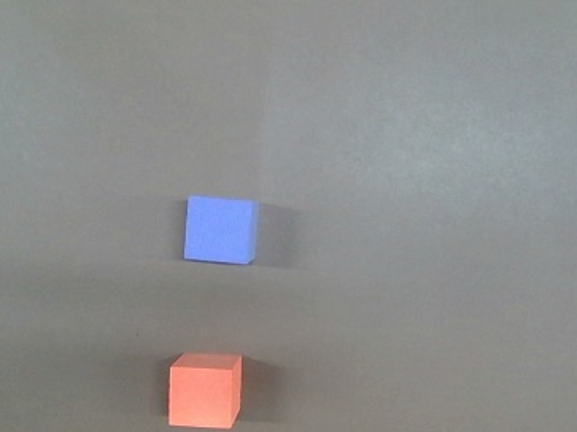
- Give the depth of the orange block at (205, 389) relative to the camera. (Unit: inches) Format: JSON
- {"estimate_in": 23.4}
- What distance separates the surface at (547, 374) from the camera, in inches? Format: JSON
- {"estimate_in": 24.5}
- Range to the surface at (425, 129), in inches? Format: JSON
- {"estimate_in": 24.7}
